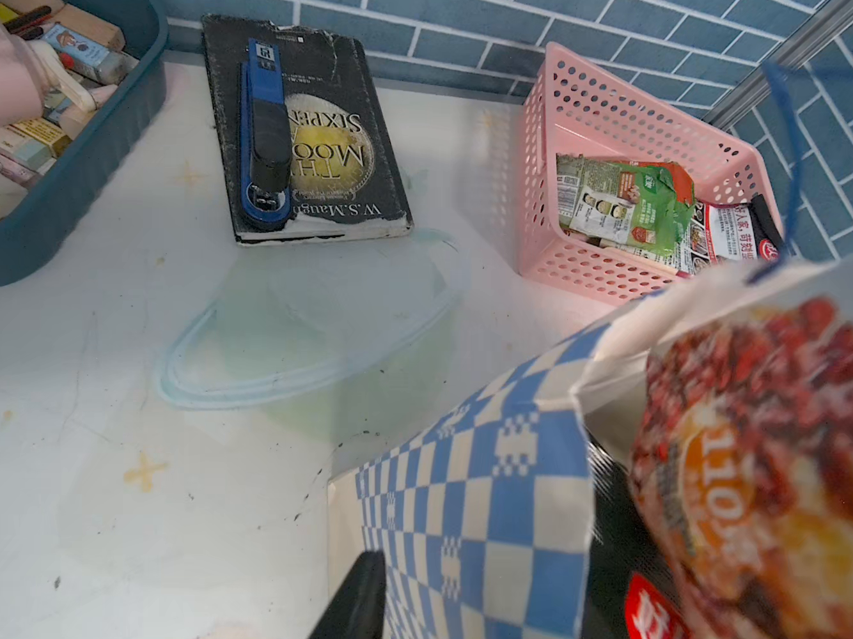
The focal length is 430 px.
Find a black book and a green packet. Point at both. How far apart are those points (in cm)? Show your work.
Black book: at (349, 197), depth ≈ 37.5 cm
Green packet: at (626, 202), depth ≈ 48.5 cm
Gap in the image plane ≈ 28.6 cm
Depth gap = 48.5 − 37.5 = 11.0 cm
Straight-line distance = √(gap in the image plane² + depth gap²) = √(28.6² + 11.0²) = 30.6 cm
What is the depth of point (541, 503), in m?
0.079
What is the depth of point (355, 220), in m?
0.370
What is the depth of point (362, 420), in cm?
33.1
